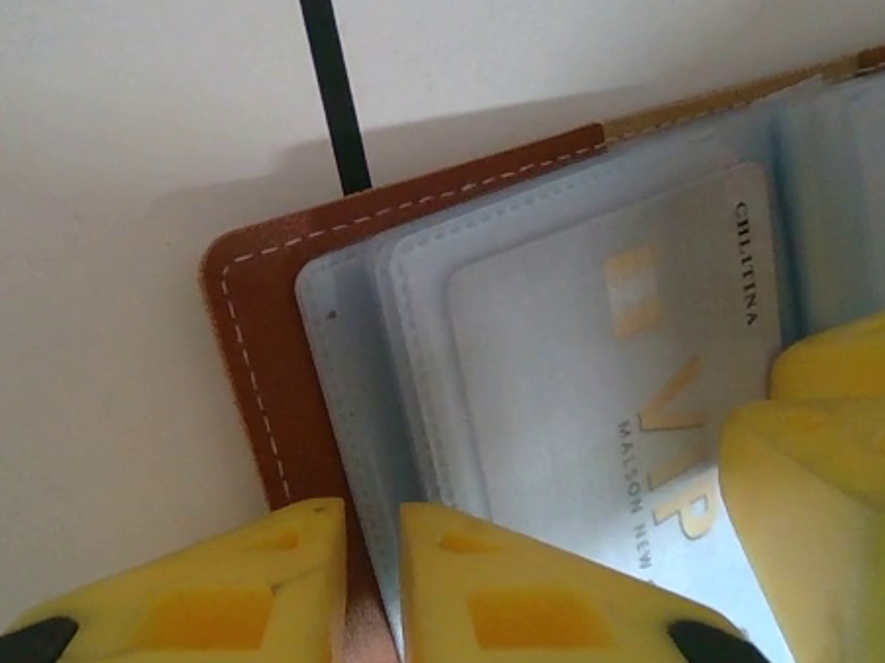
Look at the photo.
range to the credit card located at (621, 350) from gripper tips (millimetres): 39
